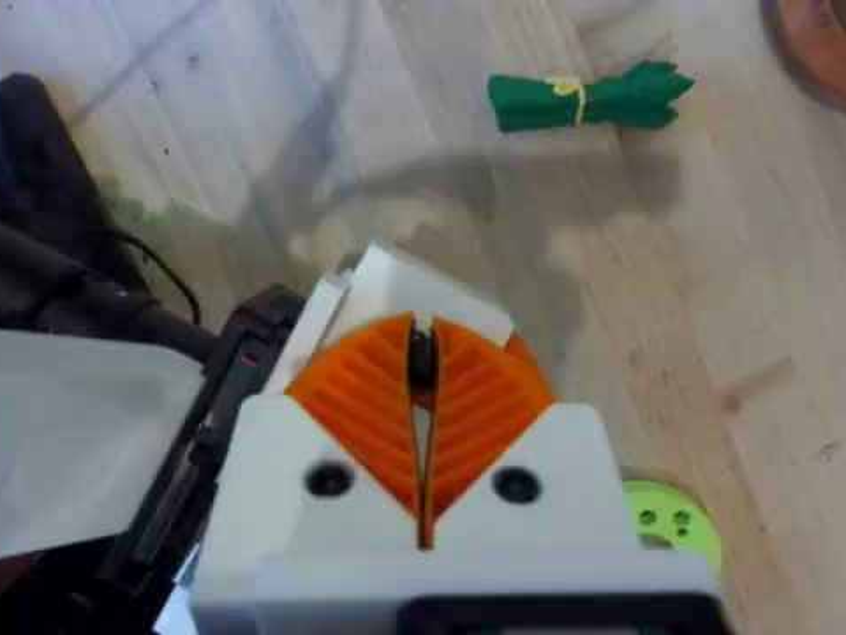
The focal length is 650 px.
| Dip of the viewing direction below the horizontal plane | 77 degrees |
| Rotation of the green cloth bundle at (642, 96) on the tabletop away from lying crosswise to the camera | 1 degree |
